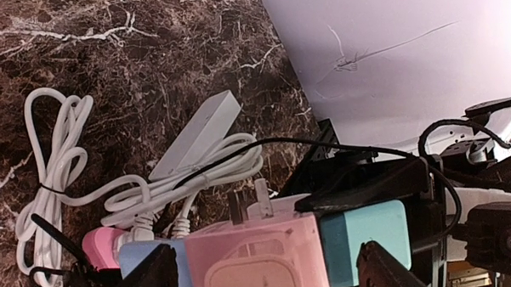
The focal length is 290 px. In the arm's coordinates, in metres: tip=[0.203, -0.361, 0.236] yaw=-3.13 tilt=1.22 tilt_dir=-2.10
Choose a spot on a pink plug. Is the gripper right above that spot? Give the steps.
Pink plug: at (99, 244)
Going straight down, the gripper lands at: (72, 237)
Gap right in the image ≈ 0.011 m
Gap up in the image ≈ -0.001 m
Image right, in the arm's axes = (cos(yaw), sin(yaw)) = (cos(-3.13), sin(-3.13)) = (-1.000, -0.012)
Image up, in the arm's axes = (-sin(yaw), cos(yaw)) = (0.012, -1.000)
Move = gap right · image right + gap up · image up = 0.011 · (-1.000, -0.012) + (-0.001) · (0.012, -1.000) = (-0.011, 0.001) m
Goal = tip + move = (0.203, -0.361) + (-0.011, 0.001) = (0.192, -0.360) m
Distance to move = √((-0.011)² + 0.001²) = 0.011 m
Lined up (within 0.02 m)? 0.011 < 0.02, so yes
